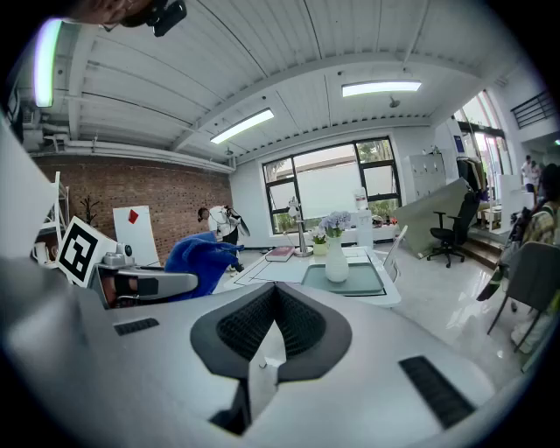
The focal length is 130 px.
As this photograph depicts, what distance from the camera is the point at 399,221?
6.370 feet

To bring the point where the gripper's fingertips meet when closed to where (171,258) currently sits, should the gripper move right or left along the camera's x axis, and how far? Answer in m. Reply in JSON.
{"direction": "left", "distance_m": 0.149}

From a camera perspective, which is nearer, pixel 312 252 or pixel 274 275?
pixel 274 275

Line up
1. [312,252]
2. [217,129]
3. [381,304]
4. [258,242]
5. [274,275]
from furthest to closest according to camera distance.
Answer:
[258,242] → [217,129] → [312,252] → [274,275] → [381,304]

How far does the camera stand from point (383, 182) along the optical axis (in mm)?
2728

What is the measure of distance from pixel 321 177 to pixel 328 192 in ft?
1.498

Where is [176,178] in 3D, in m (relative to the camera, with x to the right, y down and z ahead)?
(-2.357, -0.982, 2.499)

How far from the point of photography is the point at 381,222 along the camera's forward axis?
2.634m

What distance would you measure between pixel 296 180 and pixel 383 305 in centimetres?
351.6

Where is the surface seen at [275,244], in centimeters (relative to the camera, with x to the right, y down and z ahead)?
(-12.1, 68.4, 377.4)

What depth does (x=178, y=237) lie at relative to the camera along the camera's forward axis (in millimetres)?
2454

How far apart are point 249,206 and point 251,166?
3.934 ft

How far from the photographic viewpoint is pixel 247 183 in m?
3.898

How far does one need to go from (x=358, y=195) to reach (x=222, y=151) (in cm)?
355.7

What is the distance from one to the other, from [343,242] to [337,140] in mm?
2530

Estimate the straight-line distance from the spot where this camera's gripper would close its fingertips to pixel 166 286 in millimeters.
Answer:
132

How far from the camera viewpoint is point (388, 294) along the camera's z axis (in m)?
0.367

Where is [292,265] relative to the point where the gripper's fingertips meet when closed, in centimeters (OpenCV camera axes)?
(9.1, 22.7, 69.6)

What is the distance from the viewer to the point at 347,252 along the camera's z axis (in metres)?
0.836

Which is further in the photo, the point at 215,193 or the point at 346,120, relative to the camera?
the point at 215,193

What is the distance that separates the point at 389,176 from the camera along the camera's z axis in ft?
8.676

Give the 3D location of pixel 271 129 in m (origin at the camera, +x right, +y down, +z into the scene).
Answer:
(-0.173, -2.061, 2.645)

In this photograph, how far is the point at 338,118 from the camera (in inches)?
92.16

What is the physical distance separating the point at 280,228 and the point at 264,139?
8.125 ft

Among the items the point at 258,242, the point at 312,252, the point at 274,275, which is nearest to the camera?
the point at 274,275

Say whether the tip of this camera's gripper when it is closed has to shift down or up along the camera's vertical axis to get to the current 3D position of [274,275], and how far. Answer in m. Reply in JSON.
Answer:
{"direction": "down", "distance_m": 0.255}

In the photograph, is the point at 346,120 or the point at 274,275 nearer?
the point at 274,275
